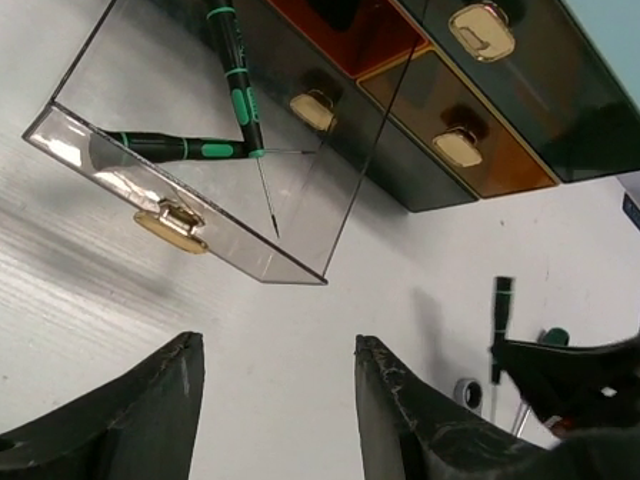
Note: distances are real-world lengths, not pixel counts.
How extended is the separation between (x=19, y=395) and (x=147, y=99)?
0.705 feet

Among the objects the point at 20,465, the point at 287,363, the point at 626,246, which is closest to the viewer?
the point at 20,465

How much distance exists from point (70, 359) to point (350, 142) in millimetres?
278

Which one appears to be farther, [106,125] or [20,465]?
[106,125]

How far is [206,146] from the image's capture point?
0.32 metres

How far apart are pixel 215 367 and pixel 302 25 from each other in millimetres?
247

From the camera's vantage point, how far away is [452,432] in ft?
0.27

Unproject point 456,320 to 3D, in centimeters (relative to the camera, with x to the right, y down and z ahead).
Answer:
(14.3, 8.5, 59.0)

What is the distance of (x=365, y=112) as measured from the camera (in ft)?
1.44

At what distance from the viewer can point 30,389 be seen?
1.070 ft

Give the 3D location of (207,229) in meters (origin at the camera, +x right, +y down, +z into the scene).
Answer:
(-0.057, -0.005, 0.287)

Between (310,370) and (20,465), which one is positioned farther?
(310,370)

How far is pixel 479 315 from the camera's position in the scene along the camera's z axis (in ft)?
2.02

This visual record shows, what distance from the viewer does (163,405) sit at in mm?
105

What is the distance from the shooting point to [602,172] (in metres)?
0.41

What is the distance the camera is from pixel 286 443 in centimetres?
43.8

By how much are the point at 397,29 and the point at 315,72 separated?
6.6 centimetres

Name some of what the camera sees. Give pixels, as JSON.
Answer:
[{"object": "clear brownish drawer", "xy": [95, 153]}]
